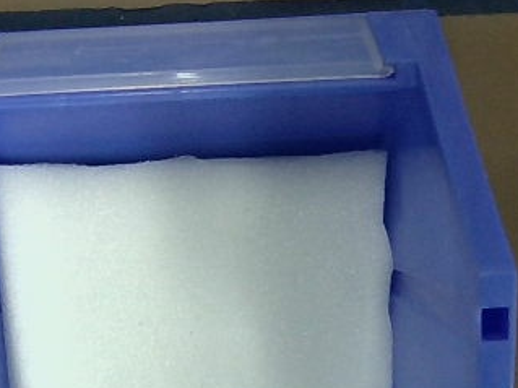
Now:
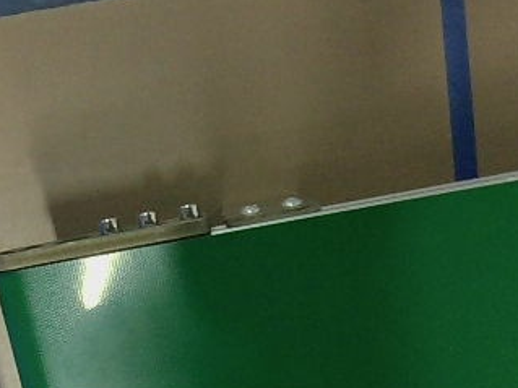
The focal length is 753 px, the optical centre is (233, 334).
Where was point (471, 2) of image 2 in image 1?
out of view
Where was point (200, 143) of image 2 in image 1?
out of view
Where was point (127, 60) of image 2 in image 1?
out of view
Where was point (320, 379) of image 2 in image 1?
out of view
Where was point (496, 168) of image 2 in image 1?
out of view
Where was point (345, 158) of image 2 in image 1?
out of view
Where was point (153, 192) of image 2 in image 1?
out of view
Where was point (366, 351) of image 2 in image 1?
out of view
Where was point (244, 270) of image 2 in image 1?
out of view
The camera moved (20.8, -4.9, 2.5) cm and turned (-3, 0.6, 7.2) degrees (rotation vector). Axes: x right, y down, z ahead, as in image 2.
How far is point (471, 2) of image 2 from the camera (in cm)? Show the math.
In image 1: out of view, so can't triangulate
Depth by eye: about 31.0 cm
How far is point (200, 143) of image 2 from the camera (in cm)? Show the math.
In image 1: out of view, so can't triangulate
Depth by eye: about 32.1 cm
